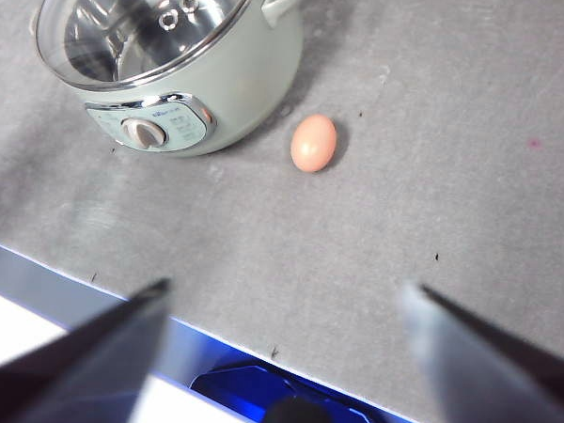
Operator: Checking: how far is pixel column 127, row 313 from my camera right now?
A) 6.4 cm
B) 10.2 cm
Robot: B
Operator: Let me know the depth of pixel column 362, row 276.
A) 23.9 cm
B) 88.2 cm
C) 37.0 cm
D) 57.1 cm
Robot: C
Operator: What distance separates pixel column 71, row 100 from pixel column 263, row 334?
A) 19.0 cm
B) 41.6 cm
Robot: B
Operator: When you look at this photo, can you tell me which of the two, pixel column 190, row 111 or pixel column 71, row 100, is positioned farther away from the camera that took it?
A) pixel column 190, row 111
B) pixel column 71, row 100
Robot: B
